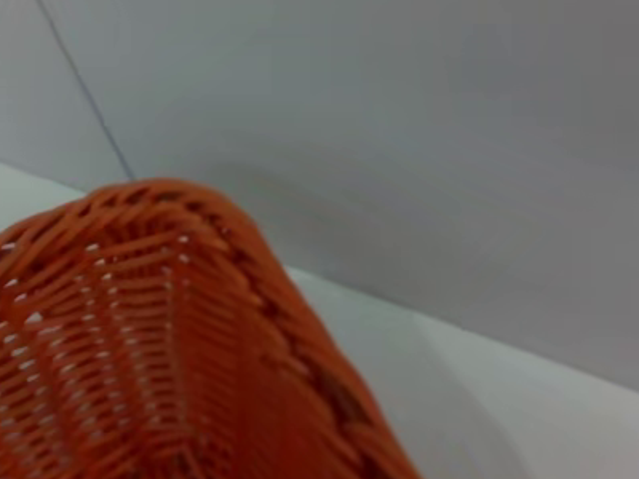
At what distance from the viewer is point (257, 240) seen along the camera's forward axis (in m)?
0.246

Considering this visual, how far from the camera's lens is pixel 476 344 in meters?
0.320

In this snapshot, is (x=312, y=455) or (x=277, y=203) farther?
(x=277, y=203)

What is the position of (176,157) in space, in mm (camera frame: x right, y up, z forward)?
(-50, 29, 338)

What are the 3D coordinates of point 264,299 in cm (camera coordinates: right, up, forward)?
(-1.4, -1.5, 23.7)

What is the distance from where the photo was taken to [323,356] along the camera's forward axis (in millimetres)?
220

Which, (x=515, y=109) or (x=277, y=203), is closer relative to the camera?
(x=515, y=109)

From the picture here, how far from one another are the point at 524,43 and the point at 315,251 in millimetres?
136

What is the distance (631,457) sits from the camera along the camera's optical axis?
11.23 inches

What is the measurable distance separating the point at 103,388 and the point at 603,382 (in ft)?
0.494

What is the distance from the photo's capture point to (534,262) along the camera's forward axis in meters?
0.277

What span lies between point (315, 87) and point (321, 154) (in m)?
0.028

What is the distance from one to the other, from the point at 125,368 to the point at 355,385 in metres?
0.096

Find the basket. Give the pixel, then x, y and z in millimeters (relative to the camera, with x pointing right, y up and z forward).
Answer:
[114,363], at (-60, -36, 282)

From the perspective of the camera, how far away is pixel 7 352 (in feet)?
0.875

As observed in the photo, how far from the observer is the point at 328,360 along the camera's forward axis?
219 millimetres

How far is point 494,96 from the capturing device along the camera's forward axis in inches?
9.29
